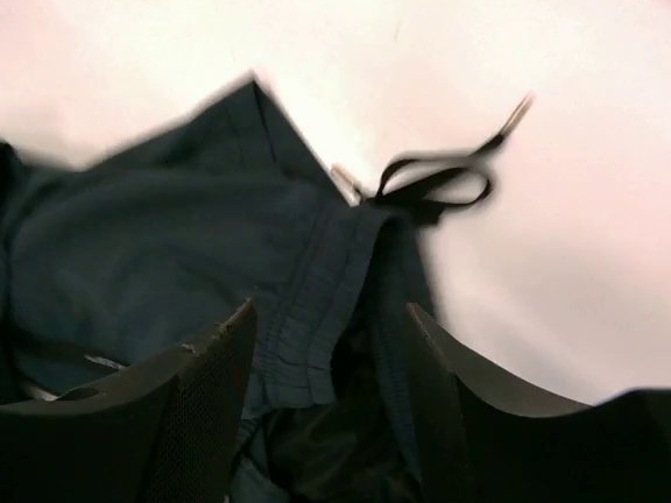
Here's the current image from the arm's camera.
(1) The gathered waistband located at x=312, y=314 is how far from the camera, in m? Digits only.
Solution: 0.234
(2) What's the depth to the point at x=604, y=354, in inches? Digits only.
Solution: 9.6
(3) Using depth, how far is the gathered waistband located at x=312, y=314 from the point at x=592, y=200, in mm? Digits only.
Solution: 166
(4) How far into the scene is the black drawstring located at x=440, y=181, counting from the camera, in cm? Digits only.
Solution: 26.4
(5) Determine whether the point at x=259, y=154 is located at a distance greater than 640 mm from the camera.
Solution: No.
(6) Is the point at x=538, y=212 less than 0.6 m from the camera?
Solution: Yes.
